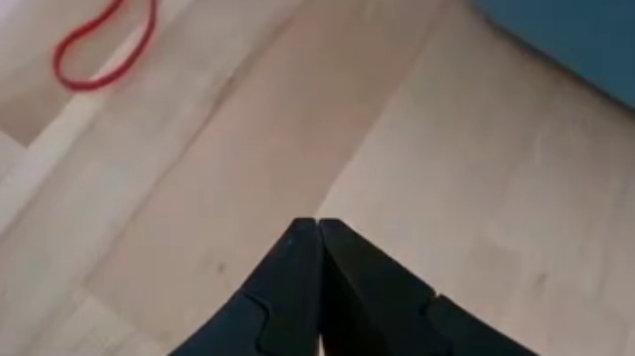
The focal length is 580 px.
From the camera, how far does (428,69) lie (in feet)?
0.69

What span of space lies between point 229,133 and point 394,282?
124 millimetres

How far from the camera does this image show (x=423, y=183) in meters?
0.19

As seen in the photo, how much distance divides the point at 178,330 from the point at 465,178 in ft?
0.34

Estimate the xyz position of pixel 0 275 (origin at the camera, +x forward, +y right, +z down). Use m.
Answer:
(0.168, -0.097, 0.030)

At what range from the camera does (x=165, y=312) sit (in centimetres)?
16.9

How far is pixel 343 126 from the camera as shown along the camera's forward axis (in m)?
0.20

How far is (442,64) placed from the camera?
0.21m

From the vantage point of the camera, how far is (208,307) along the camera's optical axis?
17.1 cm

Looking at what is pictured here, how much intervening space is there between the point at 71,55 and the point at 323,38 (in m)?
0.09

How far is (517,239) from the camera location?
18.8cm

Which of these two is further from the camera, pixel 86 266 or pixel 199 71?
pixel 199 71

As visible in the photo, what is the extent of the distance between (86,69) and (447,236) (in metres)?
0.14

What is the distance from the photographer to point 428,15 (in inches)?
8.65

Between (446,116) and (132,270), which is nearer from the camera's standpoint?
(132,270)

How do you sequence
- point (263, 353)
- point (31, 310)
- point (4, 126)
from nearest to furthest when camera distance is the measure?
point (263, 353) → point (31, 310) → point (4, 126)

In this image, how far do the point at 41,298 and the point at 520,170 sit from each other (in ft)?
0.52

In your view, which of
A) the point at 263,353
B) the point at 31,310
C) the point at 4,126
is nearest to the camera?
the point at 263,353

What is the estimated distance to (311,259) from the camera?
0.09 meters

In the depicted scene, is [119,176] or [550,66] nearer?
[119,176]

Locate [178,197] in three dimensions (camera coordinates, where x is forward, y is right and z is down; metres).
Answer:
(0.183, -0.045, 0.006)

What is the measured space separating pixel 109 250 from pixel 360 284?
0.390 ft

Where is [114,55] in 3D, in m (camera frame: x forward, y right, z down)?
(0.202, -0.074, -0.045)
